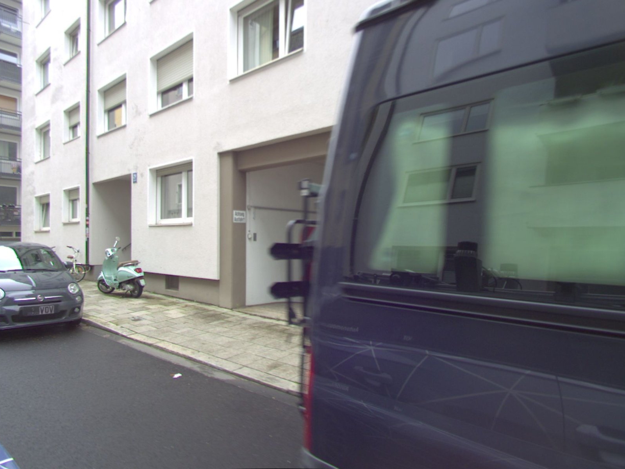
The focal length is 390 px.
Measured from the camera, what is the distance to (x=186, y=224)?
907 centimetres

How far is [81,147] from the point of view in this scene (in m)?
12.5

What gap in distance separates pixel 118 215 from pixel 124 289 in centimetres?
476

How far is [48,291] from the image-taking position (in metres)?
5.93

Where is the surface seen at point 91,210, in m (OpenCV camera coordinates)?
(-7.08, -0.75, 11.98)

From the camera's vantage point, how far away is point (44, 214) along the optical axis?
625 inches

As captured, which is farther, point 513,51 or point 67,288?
point 67,288

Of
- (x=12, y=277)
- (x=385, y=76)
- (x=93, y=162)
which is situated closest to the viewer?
(x=385, y=76)

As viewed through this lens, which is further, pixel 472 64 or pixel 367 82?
pixel 367 82

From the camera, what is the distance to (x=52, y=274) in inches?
253

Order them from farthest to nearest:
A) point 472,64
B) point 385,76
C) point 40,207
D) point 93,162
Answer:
point 40,207 > point 93,162 > point 385,76 > point 472,64

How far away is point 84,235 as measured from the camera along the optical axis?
12.3 meters

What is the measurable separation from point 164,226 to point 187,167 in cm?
153

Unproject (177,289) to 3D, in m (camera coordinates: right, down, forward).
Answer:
(-3.26, 1.29, 9.18)

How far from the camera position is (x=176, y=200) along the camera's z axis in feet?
33.0

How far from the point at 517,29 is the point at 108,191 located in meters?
13.5

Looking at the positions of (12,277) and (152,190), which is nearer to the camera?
(12,277)

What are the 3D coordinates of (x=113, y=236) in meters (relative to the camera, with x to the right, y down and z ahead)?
(-6.65, 0.07, 12.51)

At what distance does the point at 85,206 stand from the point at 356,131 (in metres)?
13.1

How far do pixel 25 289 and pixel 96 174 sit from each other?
22.9ft

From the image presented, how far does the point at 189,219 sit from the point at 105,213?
516 cm

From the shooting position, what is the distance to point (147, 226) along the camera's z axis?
973 centimetres

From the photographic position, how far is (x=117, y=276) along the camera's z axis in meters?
9.55
